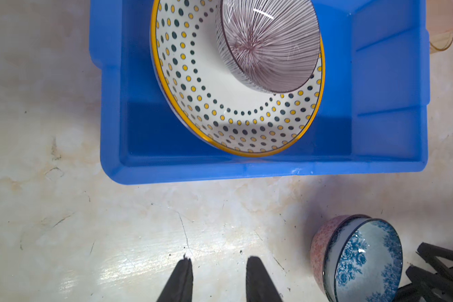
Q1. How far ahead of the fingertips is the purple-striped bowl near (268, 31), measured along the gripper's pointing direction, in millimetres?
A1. 216 mm.

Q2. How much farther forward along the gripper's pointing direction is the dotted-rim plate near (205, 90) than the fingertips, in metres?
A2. 0.176 m.

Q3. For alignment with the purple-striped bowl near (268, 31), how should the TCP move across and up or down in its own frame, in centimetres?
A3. 6.2 cm to the right and 8.0 cm up.

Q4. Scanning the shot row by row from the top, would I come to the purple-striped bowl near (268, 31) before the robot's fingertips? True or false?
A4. True.

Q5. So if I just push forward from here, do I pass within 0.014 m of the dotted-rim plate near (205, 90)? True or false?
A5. False.

